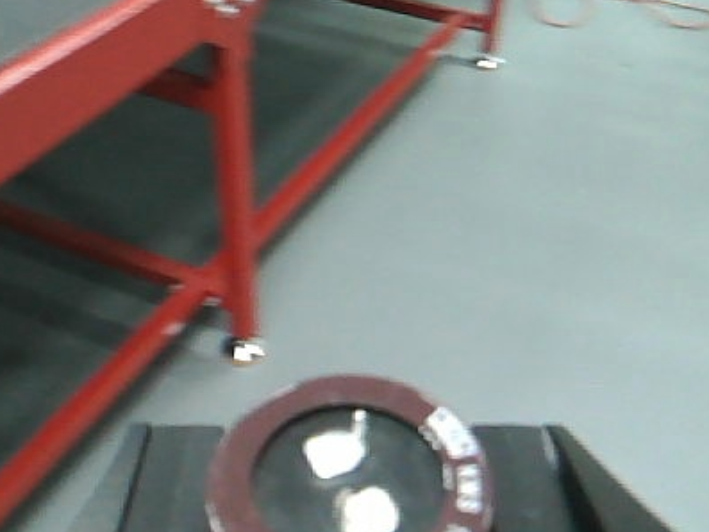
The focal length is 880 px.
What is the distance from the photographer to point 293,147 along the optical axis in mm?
2218

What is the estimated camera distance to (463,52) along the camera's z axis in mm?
2634

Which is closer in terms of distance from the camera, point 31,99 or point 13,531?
point 31,99

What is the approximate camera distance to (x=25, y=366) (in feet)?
5.319

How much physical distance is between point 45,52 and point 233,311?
0.752 meters

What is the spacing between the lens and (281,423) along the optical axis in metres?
0.110

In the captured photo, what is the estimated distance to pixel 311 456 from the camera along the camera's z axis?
4.20 inches

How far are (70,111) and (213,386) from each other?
77.1 centimetres

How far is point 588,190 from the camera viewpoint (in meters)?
2.086

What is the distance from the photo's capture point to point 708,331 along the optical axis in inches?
67.75

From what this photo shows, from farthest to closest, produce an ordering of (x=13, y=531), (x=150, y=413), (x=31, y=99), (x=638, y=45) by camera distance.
1. (x=638, y=45)
2. (x=150, y=413)
3. (x=13, y=531)
4. (x=31, y=99)

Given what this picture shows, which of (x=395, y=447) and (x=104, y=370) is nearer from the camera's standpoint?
(x=395, y=447)

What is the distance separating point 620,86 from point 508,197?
2.139 ft

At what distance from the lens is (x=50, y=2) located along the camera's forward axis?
1.062 meters

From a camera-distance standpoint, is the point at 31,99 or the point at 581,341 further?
the point at 581,341

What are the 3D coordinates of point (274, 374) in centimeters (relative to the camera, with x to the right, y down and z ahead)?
(-14.4, 19.6, 162.6)

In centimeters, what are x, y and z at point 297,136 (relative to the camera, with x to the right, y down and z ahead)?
(-14.2, -32.8, 225.4)

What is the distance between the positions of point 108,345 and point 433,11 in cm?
144.0

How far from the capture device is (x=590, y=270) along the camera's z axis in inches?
73.28

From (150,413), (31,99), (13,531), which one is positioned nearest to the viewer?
(31,99)

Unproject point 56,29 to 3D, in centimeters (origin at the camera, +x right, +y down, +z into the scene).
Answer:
(-33.6, -26.8, 101.3)

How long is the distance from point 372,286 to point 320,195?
1.113ft
